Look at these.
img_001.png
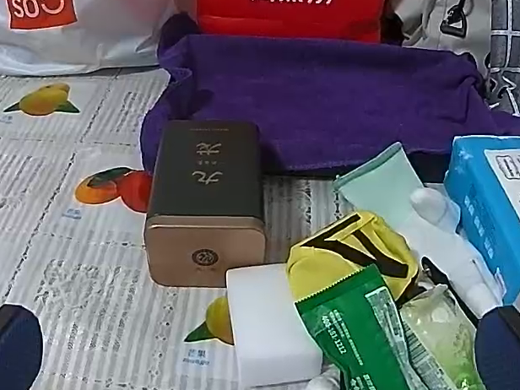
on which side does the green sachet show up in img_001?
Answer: Right.
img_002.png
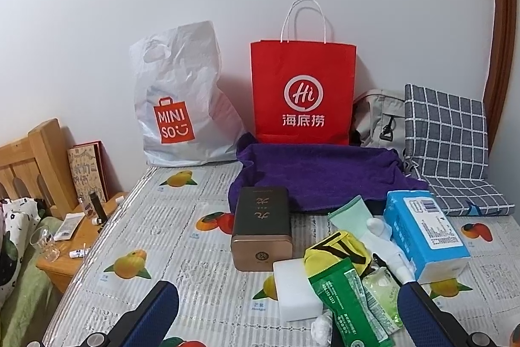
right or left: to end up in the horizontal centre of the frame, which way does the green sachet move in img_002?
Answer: Left.
